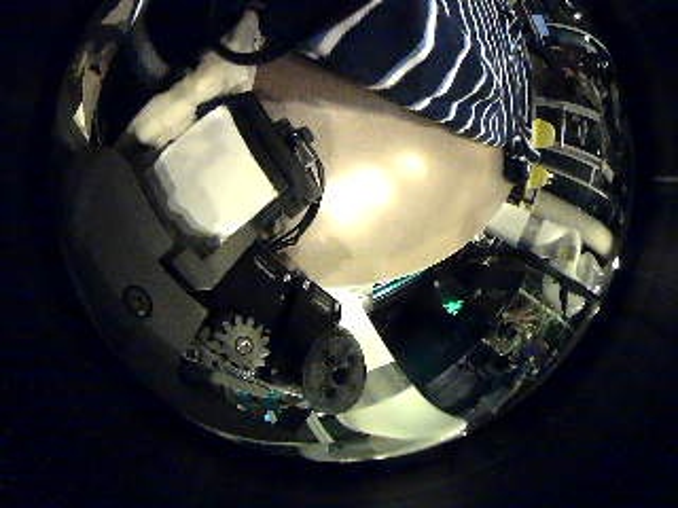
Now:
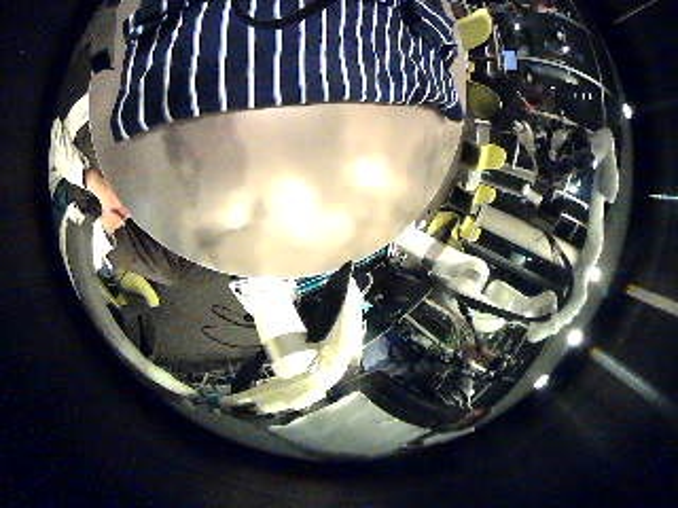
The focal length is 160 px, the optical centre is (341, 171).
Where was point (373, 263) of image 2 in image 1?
[459, 253]
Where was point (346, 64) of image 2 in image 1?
out of view
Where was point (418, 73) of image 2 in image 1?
out of view
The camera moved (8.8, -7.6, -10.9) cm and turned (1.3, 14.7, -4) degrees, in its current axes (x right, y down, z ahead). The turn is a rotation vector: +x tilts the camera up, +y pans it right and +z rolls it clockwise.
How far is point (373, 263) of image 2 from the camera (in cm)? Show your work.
In image 1: (459, 253)
Lens distortion: too large to triangulate
Depth ≈ 49.1 cm
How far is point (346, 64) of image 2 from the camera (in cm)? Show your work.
In image 1: out of view, so can't triangulate
Depth ≈ 18.0 cm
